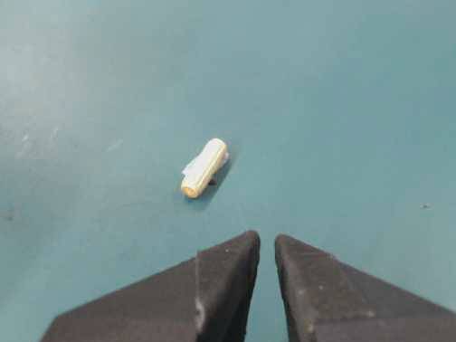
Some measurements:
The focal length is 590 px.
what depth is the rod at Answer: 22.7 cm.
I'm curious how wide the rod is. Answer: 1.0 cm.
